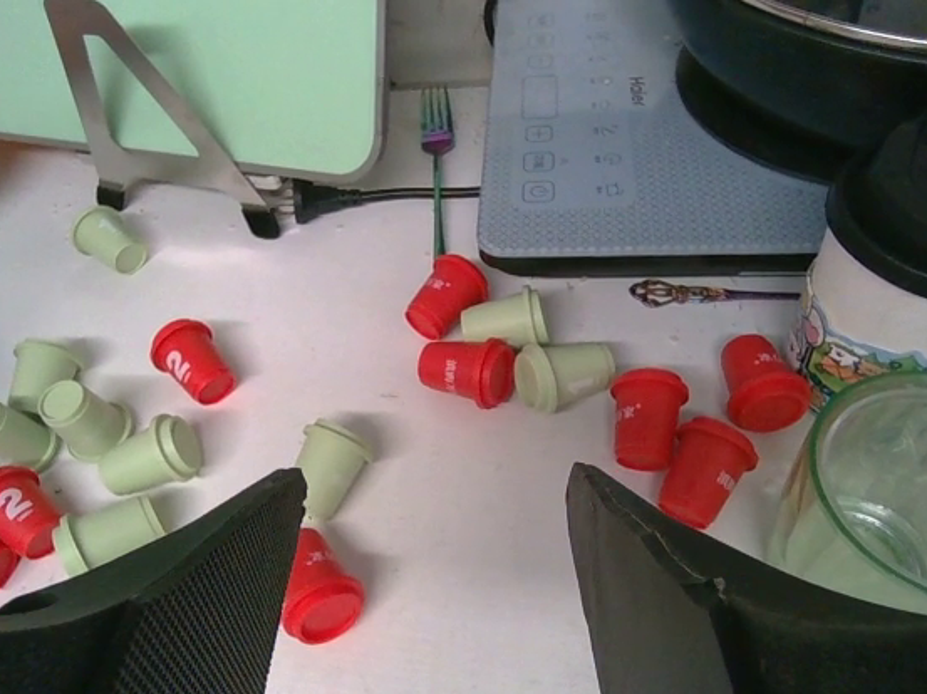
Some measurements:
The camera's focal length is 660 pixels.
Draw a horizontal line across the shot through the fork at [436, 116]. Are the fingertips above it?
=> No
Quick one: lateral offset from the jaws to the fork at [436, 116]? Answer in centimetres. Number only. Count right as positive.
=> +0.6
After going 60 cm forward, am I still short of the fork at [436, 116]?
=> No
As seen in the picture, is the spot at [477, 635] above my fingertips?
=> No
